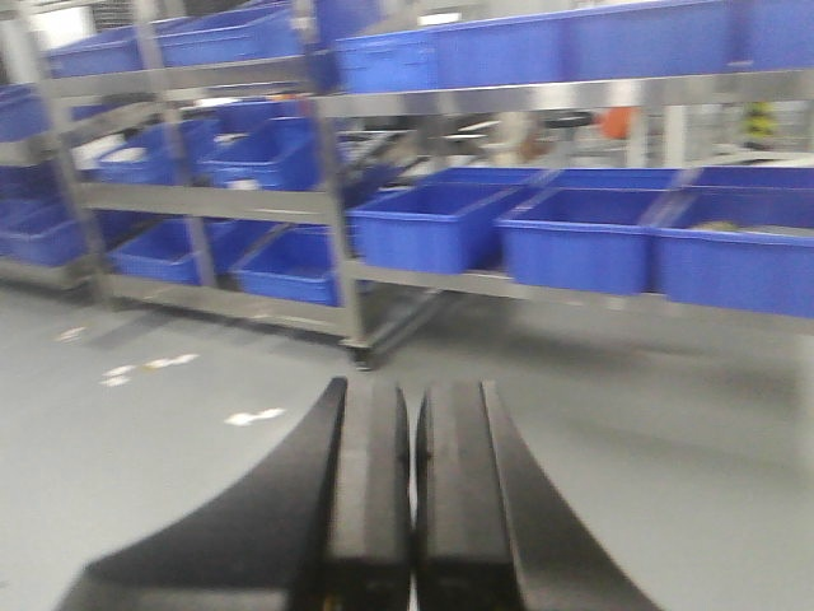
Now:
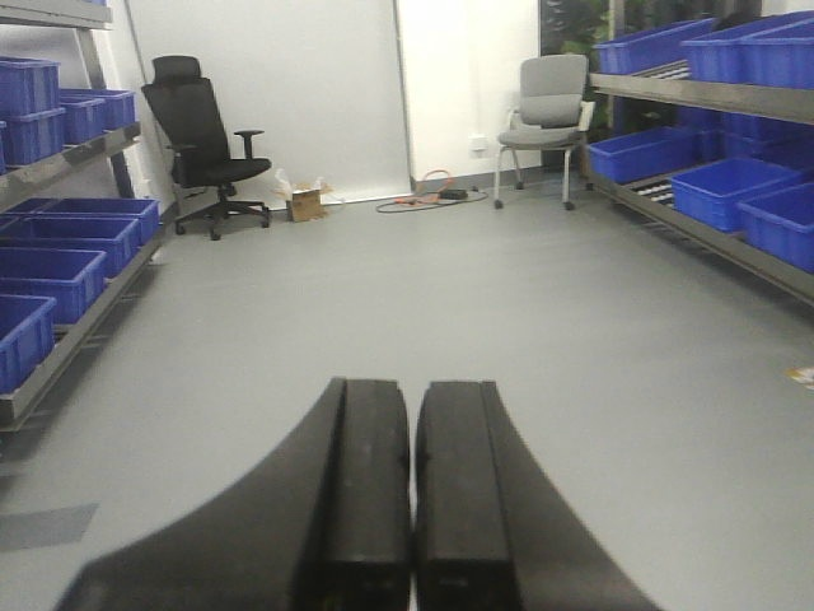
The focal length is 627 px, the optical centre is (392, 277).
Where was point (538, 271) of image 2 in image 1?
hidden
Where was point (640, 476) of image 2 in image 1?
[642, 471]
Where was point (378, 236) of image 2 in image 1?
hidden
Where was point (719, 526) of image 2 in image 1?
[720, 519]
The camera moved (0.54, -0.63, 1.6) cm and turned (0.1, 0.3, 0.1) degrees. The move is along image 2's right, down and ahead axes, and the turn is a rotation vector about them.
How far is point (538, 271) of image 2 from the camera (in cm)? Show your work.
Same point in image 1: hidden, so can't triangulate
Depth by eye ≈ 281.1 cm
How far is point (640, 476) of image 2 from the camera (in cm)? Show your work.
Same point in image 1: (642, 471)
Lens distortion: small
Corrected for the turn = (642, 471) rotated by (-0.1, -0.3, -0.1) degrees = (639, 471)
Disparity in y = 471 - 476 = -5 px, too small to triangulate
Depth by eye ≈ 151.6 cm
